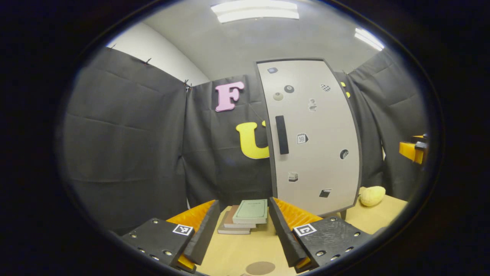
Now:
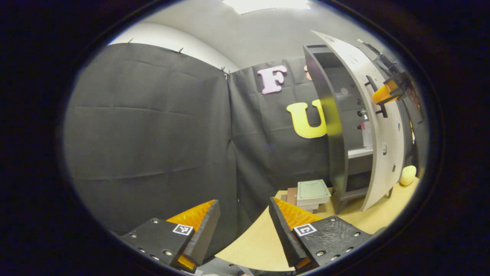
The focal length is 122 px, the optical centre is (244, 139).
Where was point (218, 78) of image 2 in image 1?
[178, 92]
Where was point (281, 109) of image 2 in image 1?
[231, 128]
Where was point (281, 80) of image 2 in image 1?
[235, 98]
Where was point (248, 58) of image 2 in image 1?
[218, 70]
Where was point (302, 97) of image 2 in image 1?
[253, 117]
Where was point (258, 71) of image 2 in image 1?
[217, 87]
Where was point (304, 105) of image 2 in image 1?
[254, 125]
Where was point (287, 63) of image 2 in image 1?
[247, 79]
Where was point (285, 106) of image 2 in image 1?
[235, 125]
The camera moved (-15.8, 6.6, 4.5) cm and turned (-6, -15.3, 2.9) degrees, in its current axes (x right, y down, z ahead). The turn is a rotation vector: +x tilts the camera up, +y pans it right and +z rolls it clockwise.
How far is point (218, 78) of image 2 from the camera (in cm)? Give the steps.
Match in image 1: (178, 92)
Lens distortion: too large to triangulate
Estimated depth ≈ 112.9 cm
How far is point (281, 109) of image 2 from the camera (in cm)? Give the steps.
Match in image 1: (231, 128)
Lens distortion: too large to triangulate
Estimated depth ≈ 94.6 cm
